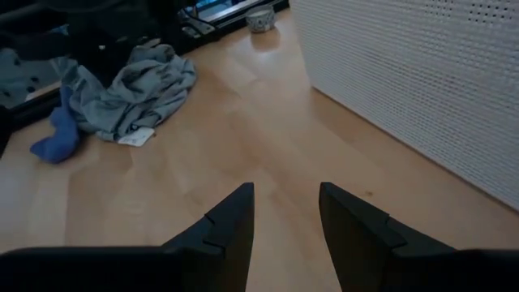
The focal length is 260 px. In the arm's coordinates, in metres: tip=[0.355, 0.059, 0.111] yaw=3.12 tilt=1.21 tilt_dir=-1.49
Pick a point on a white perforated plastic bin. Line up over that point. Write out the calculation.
White perforated plastic bin: pixel (411, 59)
Going straight down, the gripper lands at: (320, 291)
Gap right in the picture ≈ 0.097 m
Gap up in the picture ≈ 0.114 m
Picture right, in the arm's axes = (cos(yaw), sin(yaw)) = (cos(3.12), sin(3.12)) = (-1.000, 0.022)
Picture up, in the arm's axes = (-sin(yaw), cos(yaw)) = (-0.022, -1.000)
Move = gap right × picture right + gap up × picture up = 0.097 × (-1.000, 0.022) + 0.114 × (-0.022, -1.000) = (-0.100, -0.112) m
Target = tip + move = (0.355, 0.059) + (-0.100, -0.112) = (0.255, -0.053) m
Distance to move = √((-0.100)² + (-0.112)²) = 0.150 m
Already lined up (within 0.02 m)? 0.150 ≥ 0.02, so no
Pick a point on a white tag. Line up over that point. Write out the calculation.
White tag: pixel (135, 139)
Going straight down, the gripper lands at: (320, 291)
Gap right in the picture ≈ -0.223 m
Gap up in the picture ≈ 0.213 m
Picture right, in the arm's axes = (cos(yaw), sin(yaw)) = (cos(3.12), sin(3.12)) = (-1.000, 0.022)
Picture up, in the arm's axes = (-sin(yaw), cos(yaw)) = (-0.022, -1.000)
Move = gap right × picture right + gap up × picture up = -0.223 × (-1.000, 0.022) + 0.213 × (-0.022, -1.000) = (0.218, -0.218) m
Target = tip + move = (0.355, 0.059) + (0.218, -0.218) = (0.573, -0.159) m
Distance to move = √(0.218² + (-0.218)²) = 0.308 m
Already lined up (within 0.02 m)? 0.308 ≥ 0.02, so no
